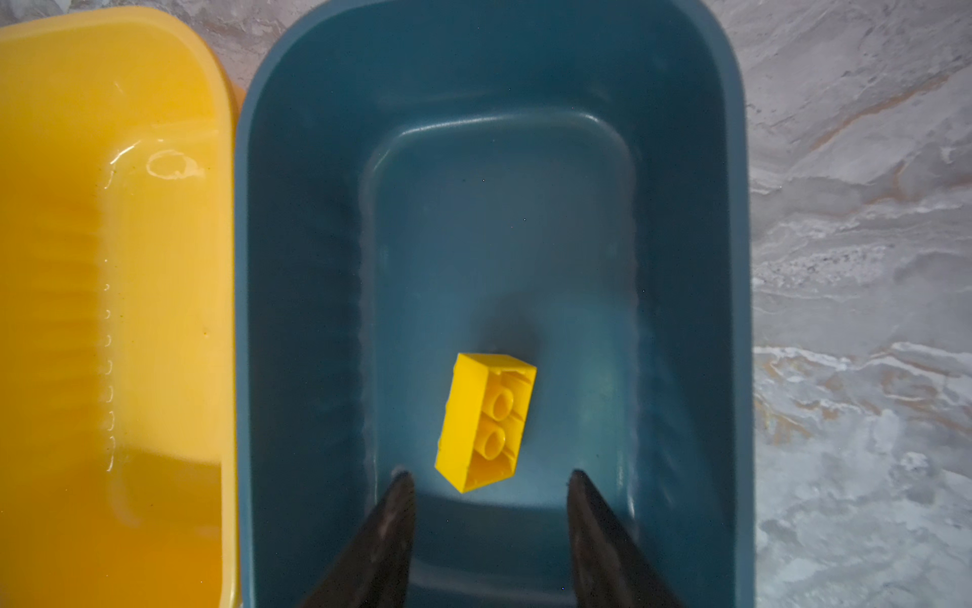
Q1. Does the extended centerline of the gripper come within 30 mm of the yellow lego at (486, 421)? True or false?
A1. True.

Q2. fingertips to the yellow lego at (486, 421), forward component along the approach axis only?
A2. Approximately 35 mm.

